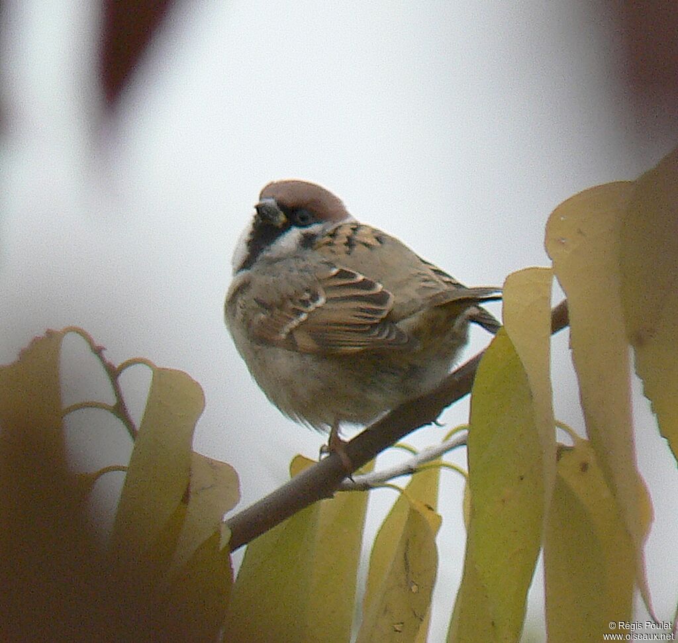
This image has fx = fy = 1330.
[request] Set the gripper width for the thin twig at 400,467: how wide is it? [centimetres]
[reply] Approximately 0.3 centimetres.
[request] Estimate the camera's range to the thin twig at 400,467. [centimetres]
[reply] Approximately 37.4 centimetres.
[request] How far does the branch at 360,452 sit from the thin twig at 400,467? [centimetres]
[reply] Approximately 2.5 centimetres.
